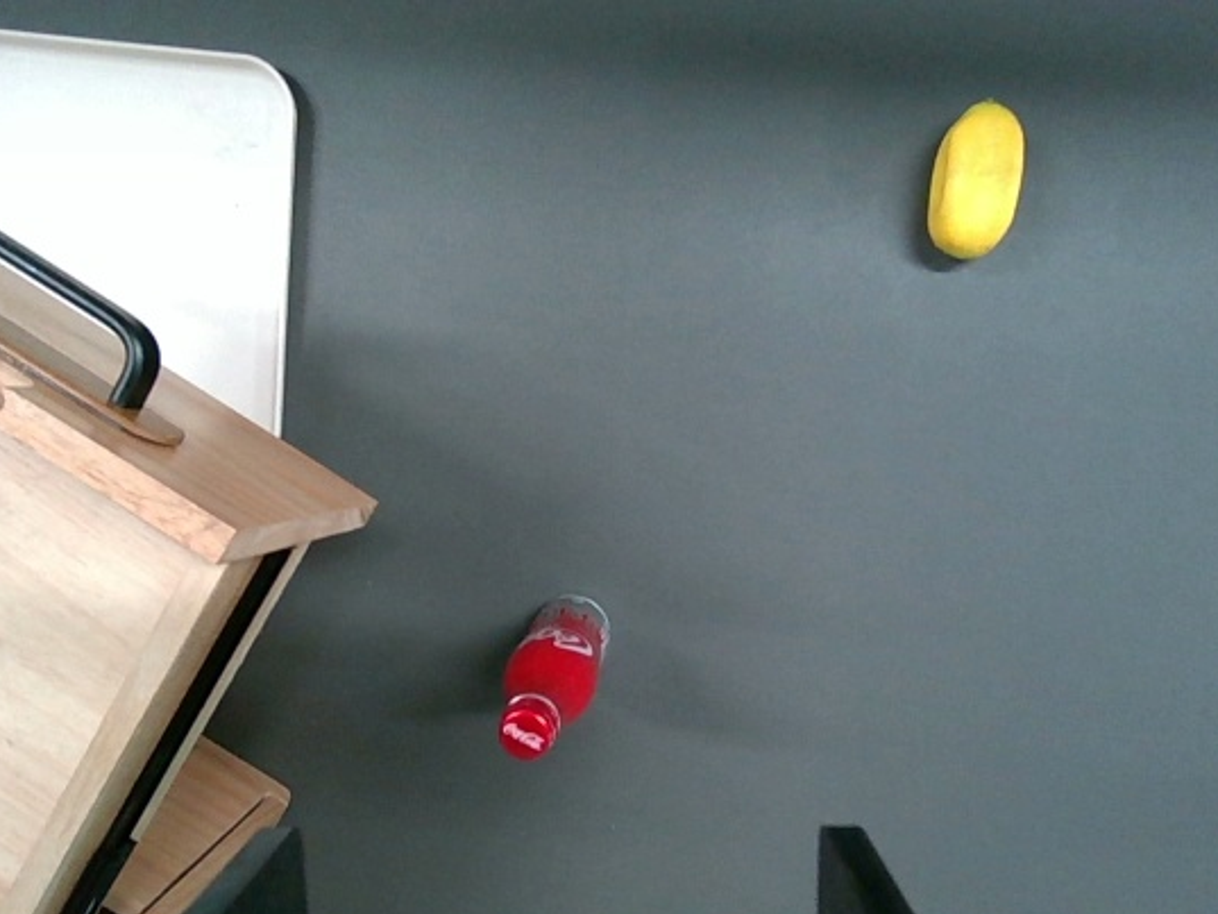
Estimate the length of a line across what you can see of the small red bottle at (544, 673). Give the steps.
Real span ≈ 5.0 cm
Edges: (514, 658), (593, 698)
Span in pixels = sqrt((593 - 514)^2 + (698 - 658)^2) = 89 px
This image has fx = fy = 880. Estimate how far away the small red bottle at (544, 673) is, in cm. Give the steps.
Depth = focal length * real span / span in pixels = 880 * 5.0 / 89 = 49.4 cm
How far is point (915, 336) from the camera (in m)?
0.570
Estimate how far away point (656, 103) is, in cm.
55.2
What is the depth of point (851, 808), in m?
0.630
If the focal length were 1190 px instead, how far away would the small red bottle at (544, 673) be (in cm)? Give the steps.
Depth = focal length * real span / span in pixels = 1190 * 5.0 / 89 = 66.9 cm
